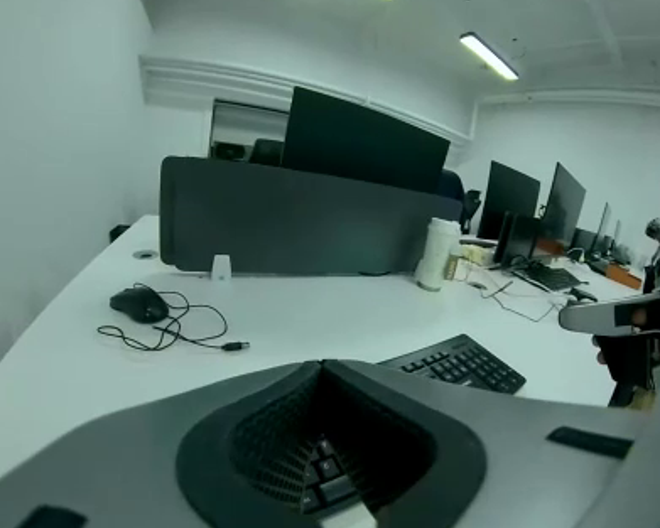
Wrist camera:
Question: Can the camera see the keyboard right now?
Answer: yes

